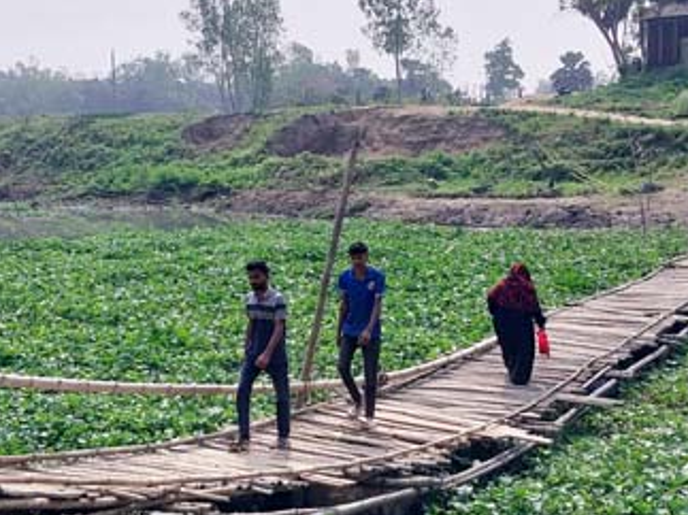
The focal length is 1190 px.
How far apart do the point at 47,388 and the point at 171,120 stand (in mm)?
47737

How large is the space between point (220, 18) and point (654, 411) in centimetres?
5658

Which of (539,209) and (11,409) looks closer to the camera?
(11,409)

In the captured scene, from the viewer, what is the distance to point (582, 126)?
128 feet

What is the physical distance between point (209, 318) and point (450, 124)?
27920 mm

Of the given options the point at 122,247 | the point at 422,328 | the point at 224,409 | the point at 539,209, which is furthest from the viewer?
the point at 539,209

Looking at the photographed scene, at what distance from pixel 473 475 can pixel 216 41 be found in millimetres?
58951

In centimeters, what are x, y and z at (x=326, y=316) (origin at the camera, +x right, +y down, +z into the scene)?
(-25, 86, 1747)

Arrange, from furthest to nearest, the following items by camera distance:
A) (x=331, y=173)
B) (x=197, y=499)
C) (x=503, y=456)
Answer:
(x=331, y=173)
(x=503, y=456)
(x=197, y=499)

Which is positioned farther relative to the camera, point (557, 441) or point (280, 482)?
point (557, 441)

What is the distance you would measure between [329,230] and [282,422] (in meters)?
20.3

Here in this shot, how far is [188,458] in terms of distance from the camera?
9097mm

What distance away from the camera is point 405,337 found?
15577 millimetres

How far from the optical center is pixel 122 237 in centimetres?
2886

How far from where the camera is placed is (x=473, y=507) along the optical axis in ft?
29.8

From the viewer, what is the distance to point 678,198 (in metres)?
30.2

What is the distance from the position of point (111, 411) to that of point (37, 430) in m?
0.82

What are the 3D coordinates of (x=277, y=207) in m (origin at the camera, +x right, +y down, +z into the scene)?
(-2.22, -1.68, 39.96)

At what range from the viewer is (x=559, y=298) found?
59.7ft

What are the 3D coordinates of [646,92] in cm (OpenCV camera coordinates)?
(1099, -601, 4402)

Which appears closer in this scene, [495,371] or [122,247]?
[495,371]

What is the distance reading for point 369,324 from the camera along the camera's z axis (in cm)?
995

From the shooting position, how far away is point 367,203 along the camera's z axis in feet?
121
